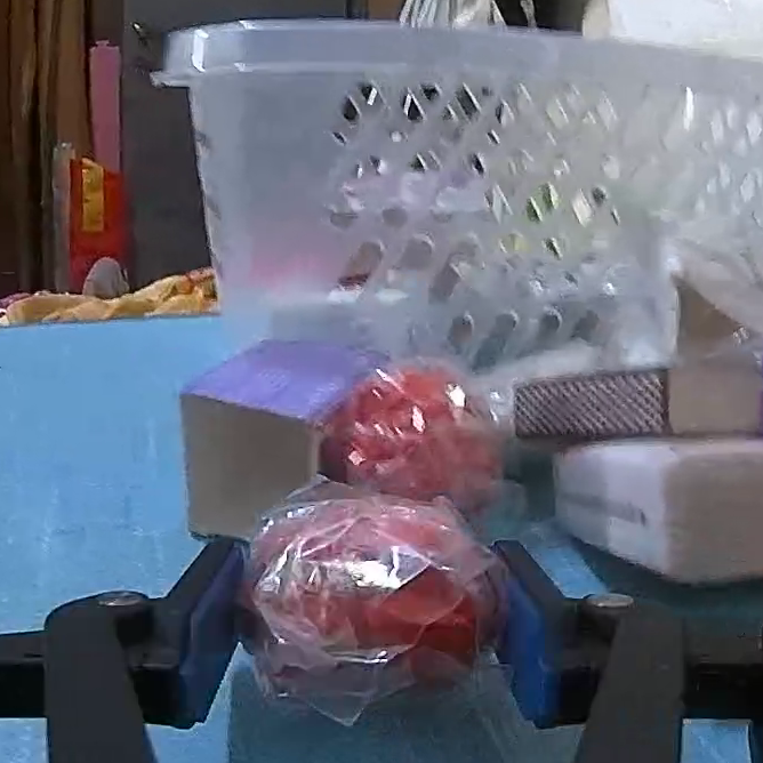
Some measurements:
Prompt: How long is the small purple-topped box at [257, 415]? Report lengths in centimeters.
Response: 6.0 cm

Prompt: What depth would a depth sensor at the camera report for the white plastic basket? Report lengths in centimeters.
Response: 26.3 cm

